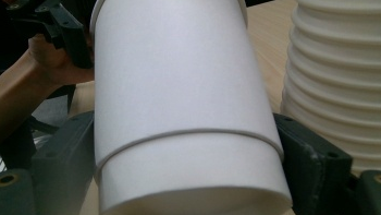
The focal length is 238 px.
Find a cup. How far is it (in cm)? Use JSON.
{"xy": [183, 91], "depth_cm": 6.3}
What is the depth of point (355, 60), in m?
0.114
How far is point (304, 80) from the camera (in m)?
0.145
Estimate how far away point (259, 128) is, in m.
0.065
